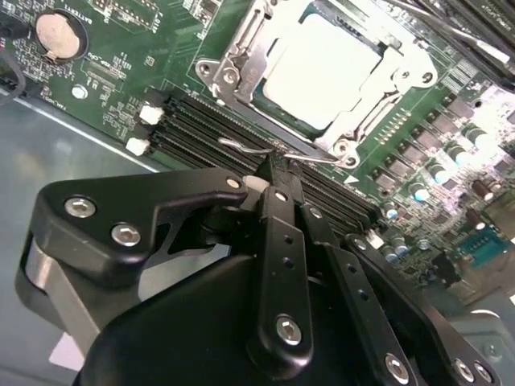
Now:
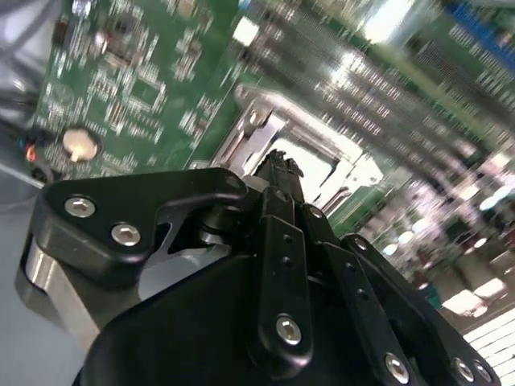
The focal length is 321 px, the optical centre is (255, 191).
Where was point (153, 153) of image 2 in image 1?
[151, 48]
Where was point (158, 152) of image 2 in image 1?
[158, 47]
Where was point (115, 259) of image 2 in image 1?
on the gripper
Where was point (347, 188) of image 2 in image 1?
[394, 92]
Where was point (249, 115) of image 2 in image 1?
out of view
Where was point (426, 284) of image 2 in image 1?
[482, 225]
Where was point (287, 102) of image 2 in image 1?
out of view
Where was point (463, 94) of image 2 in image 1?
out of view
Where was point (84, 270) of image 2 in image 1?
on the gripper
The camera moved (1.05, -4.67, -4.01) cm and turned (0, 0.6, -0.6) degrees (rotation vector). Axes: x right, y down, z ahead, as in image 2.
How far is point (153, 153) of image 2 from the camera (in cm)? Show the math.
Same point in image 1: (151, 48)
Lens distortion: small
With the camera's turn undone = (151, 48) rotated by (0, -0.6, 0.6) degrees = (149, 46)
Shift in y = 46 - 153 = -107 px
Pixels from centre = 46 - 191 = -145 px
Depth = (focal length * move down - pixels from centre * move ahead) / shift = (321 * (-4.67) - (-145) * (-4.01)) / (-107) = (-1499.07 - 581.45) / (-107) = -2080.52 / (-107) = 19.4 cm
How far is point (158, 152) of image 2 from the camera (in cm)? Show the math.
Same point in image 1: (158, 47)
Lens distortion: small
With the camera's turn undone = (158, 47) rotated by (0, -0.6, 0.6) degrees = (156, 46)
Shift in y = 46 - 152 = -106 px
Pixels from centre = 46 - 191 = -145 px
Depth = (focal length * move down - pixels from centre * move ahead) / shift = (321 * (-4.67) - (-145) * (-4.01)) / (-106) = (-1499.07 - 581.45) / (-106) = -2080.52 / (-106) = 19.6 cm
